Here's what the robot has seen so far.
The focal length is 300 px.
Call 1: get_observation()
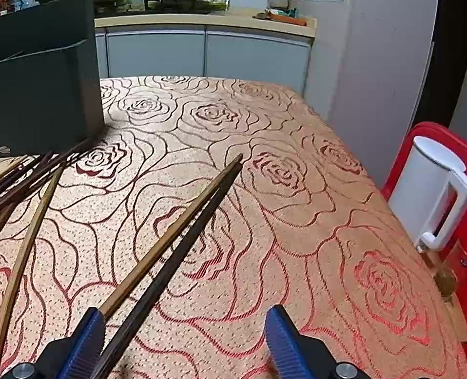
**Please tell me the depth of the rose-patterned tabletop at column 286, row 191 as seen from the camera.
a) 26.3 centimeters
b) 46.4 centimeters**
a

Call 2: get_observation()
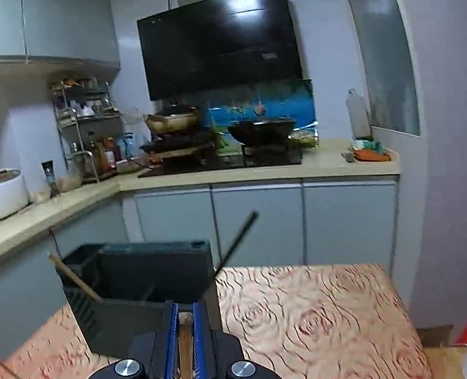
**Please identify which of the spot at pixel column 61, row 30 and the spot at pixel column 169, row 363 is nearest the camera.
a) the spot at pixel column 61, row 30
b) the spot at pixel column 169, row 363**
b

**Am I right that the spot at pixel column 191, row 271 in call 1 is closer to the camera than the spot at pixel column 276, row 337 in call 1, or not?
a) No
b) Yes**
a

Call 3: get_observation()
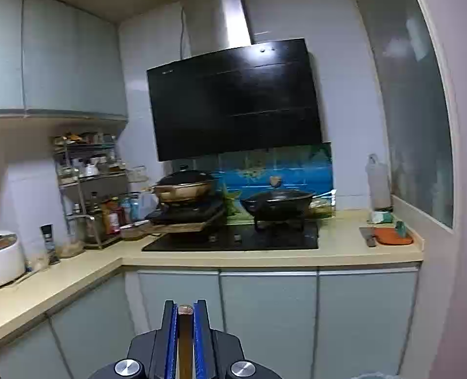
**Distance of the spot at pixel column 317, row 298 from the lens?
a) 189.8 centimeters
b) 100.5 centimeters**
b

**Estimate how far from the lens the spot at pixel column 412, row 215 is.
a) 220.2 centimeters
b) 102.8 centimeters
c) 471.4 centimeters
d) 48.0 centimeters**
b

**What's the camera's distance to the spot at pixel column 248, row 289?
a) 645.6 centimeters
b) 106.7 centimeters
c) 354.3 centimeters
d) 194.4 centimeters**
b

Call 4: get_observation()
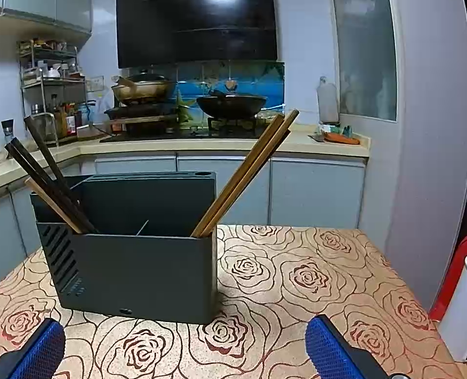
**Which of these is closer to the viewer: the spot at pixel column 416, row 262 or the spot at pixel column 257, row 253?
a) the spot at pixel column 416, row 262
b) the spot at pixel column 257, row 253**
b

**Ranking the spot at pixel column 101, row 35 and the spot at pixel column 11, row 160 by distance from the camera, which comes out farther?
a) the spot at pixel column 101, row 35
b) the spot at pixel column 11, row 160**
a

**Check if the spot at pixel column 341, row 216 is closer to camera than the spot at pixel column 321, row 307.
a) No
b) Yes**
a

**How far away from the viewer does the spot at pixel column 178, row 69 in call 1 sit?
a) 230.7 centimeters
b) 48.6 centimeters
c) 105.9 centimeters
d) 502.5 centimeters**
c

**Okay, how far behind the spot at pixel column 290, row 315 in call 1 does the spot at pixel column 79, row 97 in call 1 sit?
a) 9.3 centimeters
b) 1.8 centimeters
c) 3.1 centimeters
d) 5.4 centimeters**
a

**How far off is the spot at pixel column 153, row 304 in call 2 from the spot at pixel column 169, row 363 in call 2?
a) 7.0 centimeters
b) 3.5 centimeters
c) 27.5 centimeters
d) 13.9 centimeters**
c

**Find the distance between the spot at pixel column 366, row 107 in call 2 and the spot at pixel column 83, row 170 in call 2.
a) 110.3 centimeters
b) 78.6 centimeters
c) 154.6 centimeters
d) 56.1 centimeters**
c

